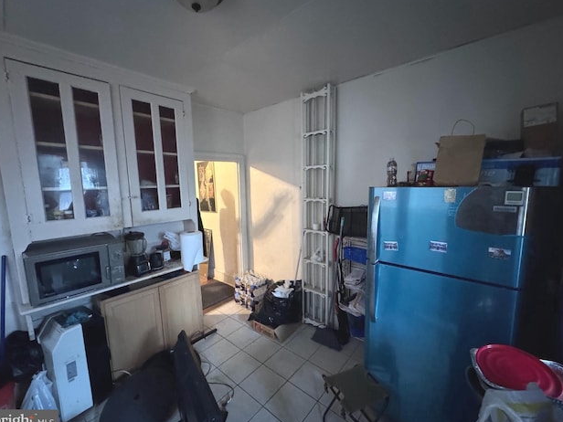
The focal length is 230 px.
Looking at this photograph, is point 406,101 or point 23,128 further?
point 406,101

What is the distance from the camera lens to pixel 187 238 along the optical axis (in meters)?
2.25

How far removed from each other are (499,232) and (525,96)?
3.64 ft

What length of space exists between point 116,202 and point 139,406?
1.47m

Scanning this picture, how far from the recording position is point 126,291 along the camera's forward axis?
201 cm

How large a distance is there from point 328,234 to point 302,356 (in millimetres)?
1213

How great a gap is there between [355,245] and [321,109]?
1.45 metres

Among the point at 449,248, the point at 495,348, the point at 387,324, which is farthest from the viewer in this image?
the point at 387,324

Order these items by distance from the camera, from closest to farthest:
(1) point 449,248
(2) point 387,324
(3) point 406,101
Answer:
(1) point 449,248, (2) point 387,324, (3) point 406,101

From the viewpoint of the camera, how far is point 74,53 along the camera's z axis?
5.32 feet

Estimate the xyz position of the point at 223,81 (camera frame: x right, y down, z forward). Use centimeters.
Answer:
(-55, -123, 221)

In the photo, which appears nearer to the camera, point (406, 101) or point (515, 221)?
point (515, 221)

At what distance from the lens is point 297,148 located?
2726mm

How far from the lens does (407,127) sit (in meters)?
1.99

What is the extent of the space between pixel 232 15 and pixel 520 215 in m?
1.78

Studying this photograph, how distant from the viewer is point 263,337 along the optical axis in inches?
97.1

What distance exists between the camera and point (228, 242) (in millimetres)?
3688

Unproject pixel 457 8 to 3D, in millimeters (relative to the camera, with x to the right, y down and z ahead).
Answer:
(993, -1143, 1329)

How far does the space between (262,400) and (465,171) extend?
2.06m

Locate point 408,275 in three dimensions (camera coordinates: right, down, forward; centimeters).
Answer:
(74, 38, 136)

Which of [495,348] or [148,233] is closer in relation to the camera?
[495,348]

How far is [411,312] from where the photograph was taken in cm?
136

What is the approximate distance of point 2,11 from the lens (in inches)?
48.4
